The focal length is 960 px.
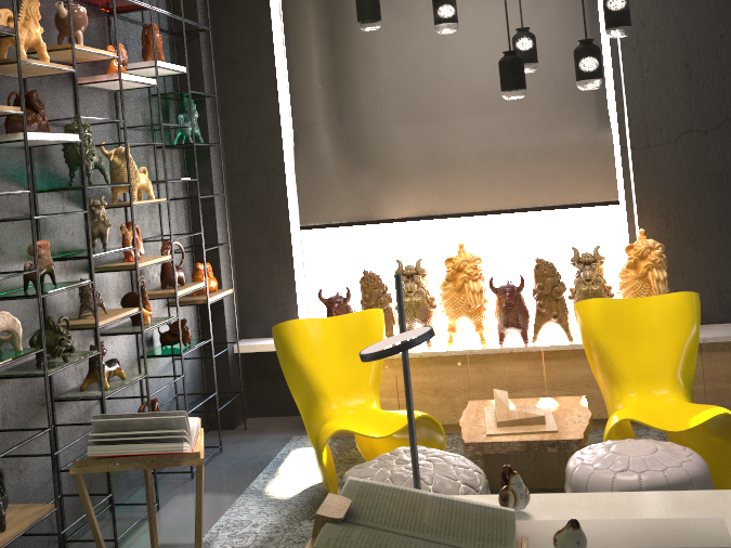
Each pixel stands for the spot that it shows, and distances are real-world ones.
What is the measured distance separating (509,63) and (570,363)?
7.06 ft

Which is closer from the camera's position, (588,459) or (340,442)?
(588,459)

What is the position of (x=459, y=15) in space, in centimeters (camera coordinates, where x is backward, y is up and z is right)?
(-637, 175, 64)

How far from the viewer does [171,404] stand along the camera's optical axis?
611 centimetres

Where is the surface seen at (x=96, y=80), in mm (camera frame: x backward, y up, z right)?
(-4999, 1026, -1434)

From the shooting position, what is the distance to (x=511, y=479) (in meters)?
2.40

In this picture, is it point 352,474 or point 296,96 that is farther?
point 296,96

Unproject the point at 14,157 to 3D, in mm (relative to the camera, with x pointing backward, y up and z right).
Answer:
(-4419, 542, -1643)

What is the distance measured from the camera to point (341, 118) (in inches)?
259

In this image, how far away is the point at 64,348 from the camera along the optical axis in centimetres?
423

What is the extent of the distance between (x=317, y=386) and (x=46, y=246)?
5.62 ft

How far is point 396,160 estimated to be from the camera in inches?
258

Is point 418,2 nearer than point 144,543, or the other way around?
point 144,543

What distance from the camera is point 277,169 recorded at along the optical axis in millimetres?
6728

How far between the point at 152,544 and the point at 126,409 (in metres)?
1.11

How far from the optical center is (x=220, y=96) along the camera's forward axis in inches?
265

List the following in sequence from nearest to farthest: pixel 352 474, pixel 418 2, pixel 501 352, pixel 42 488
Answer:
pixel 352 474 < pixel 42 488 < pixel 501 352 < pixel 418 2

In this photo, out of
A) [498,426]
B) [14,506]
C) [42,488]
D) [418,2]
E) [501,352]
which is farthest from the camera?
[418,2]

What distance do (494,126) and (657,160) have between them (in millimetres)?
1080

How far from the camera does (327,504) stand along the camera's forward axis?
6.90 ft

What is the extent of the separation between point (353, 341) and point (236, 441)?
1404mm

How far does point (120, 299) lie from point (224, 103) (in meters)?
1.91

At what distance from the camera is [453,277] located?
233 inches
